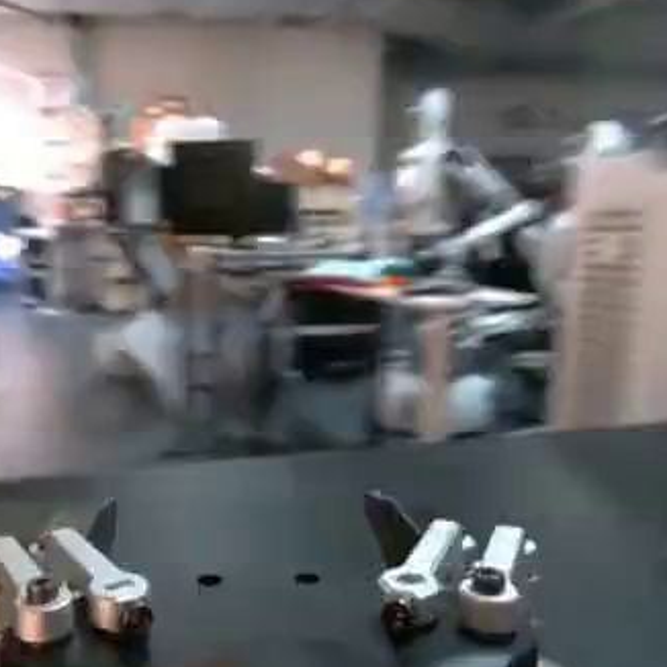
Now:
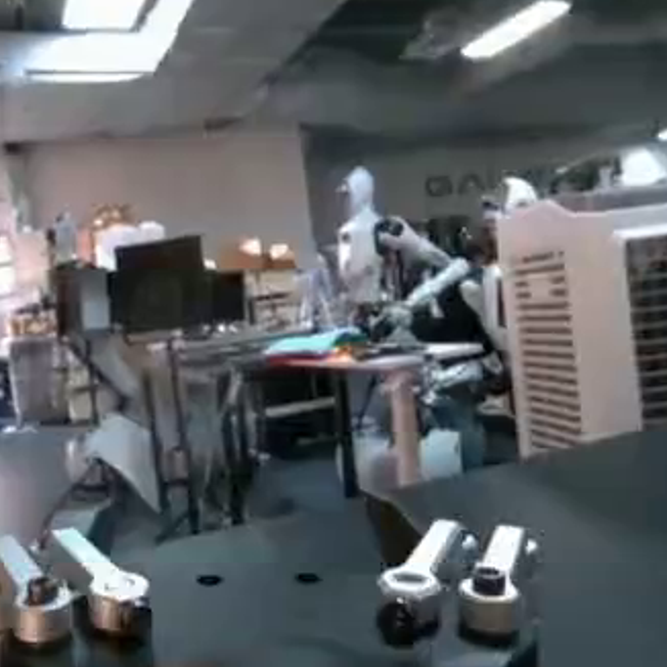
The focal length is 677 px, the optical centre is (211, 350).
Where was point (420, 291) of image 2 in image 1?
[478, 230]
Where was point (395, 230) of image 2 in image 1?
[464, 161]
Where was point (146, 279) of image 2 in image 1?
[196, 178]
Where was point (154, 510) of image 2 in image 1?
[178, 411]
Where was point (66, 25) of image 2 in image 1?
out of view
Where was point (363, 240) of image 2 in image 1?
[427, 168]
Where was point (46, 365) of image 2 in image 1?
[89, 251]
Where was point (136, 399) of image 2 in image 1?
[173, 299]
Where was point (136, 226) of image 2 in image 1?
[192, 119]
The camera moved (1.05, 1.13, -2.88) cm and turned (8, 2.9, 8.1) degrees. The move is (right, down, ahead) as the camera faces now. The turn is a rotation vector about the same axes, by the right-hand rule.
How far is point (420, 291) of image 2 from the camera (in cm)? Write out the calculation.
In image 1: (478, 230)
Lens distortion: small
With the camera's turn undone = (478, 230) rotated by (-8, -2.9, -8.1) degrees = (423, 294)
Parallax in x = 423 - 420 = 3 px, too small to triangulate
Depth ≈ 291.8 cm
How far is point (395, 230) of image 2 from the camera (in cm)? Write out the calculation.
In image 1: (464, 161)
Lens distortion: small
With the camera's turn undone = (464, 161) rotated by (-8, -2.9, -8.1) degrees = (397, 232)
Parallax in x = 397 - 395 = 2 px, too small to triangulate
Depth ≈ 306.7 cm
